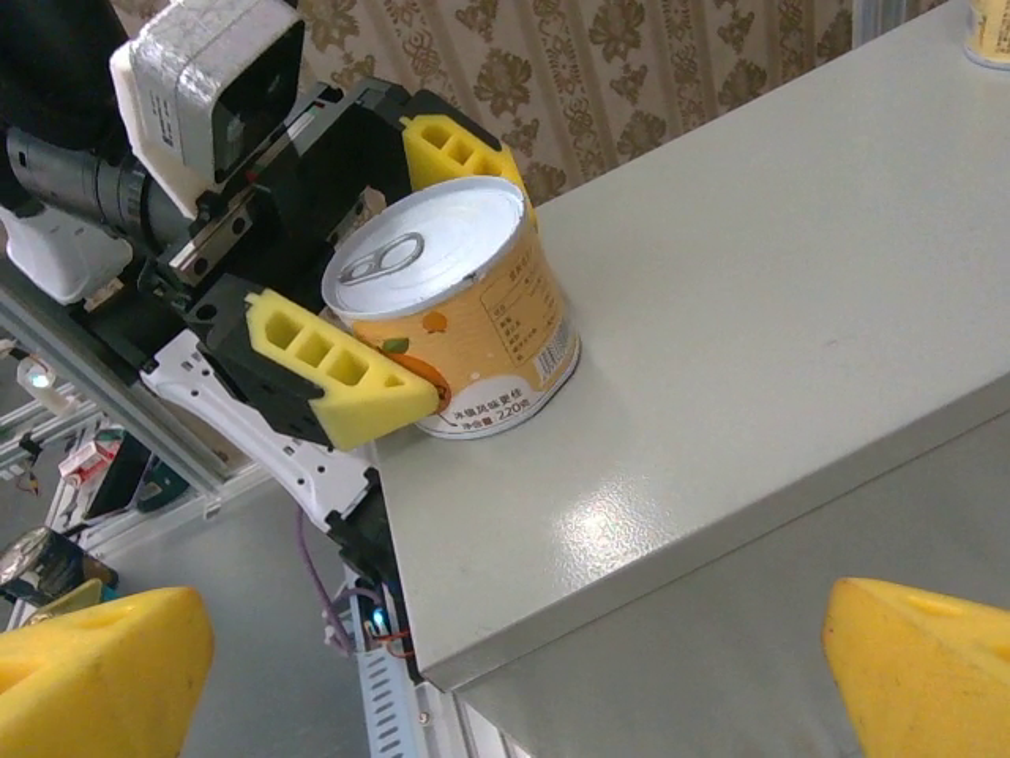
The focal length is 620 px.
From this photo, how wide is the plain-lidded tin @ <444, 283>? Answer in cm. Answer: 6
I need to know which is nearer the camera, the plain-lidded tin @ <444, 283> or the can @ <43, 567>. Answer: plain-lidded tin
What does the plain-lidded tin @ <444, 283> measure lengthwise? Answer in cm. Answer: 9
